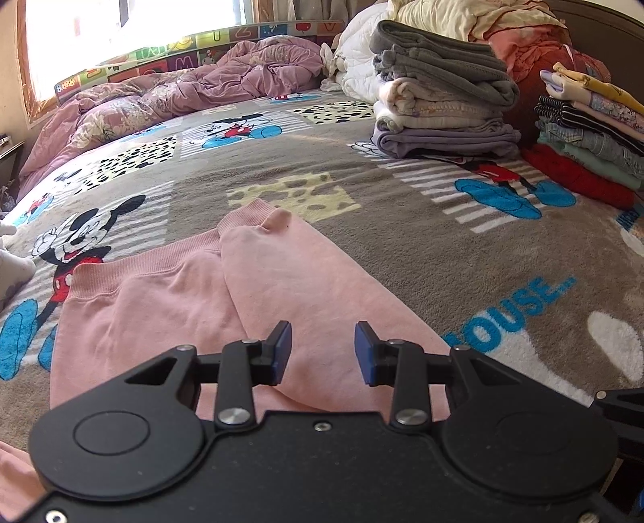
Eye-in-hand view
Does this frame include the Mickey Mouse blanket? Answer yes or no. yes
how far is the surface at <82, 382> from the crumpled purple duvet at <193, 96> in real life Straight line: 51.6 in.
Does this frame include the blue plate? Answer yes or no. no
